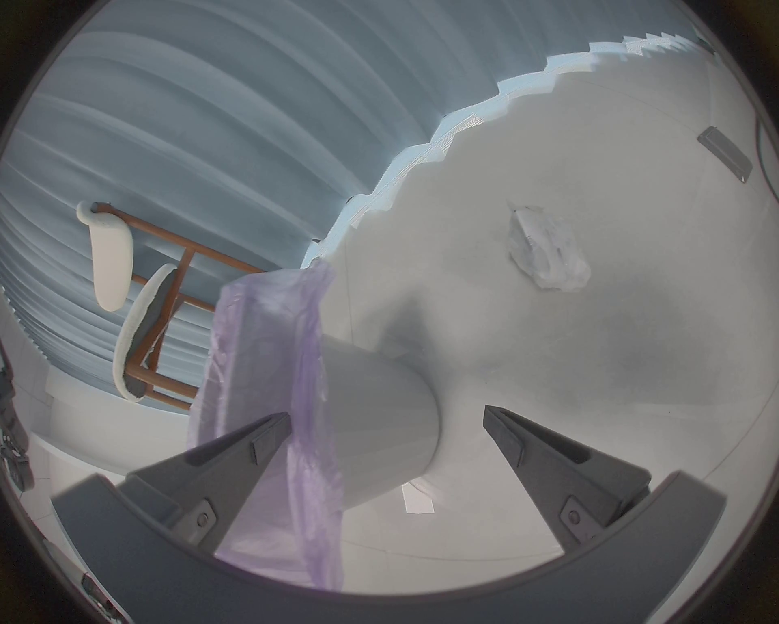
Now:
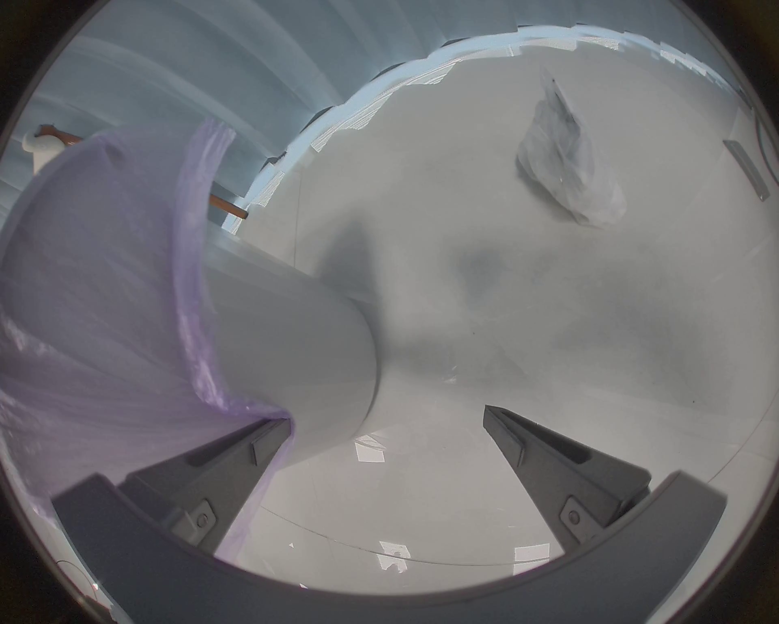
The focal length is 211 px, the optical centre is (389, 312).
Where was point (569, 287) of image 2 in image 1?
[549, 341]
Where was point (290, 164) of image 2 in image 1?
[335, 242]
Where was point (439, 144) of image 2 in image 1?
[452, 233]
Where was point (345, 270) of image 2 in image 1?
[394, 339]
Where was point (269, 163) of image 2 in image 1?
[314, 242]
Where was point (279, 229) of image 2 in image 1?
[335, 303]
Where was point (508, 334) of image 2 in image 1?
[509, 379]
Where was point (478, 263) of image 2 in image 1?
[486, 330]
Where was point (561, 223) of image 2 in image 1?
[542, 293]
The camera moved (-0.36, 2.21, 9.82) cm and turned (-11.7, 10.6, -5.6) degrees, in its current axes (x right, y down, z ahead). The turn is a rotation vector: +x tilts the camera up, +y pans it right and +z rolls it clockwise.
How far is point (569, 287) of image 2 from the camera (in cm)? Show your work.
In image 1: (549, 341)
Lens distortion: too large to triangulate
Depth by eye ≈ 13.1 cm
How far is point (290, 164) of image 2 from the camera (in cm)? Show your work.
In image 1: (335, 242)
Lens distortion: too large to triangulate
Depth by eye ≈ 47.1 cm
